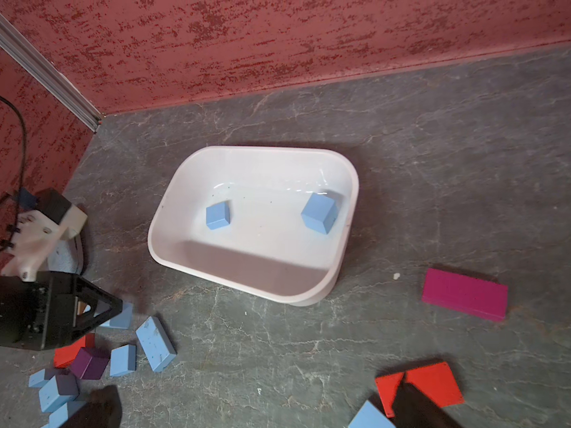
- Image-space vertical direction of the matte sky-blue cube located at (x=371, y=425) relative to the blue cube located at (x=321, y=210): up or down?
- Down
- I need the white plastic tub located at (x=265, y=255) at the matte sky-blue cube located at (x=371, y=425). Do I move it left or right in the picture?
- Right
- Which side of the image should the magenta brick located at (x=471, y=295) move toward to become horizontally centred?
- Left
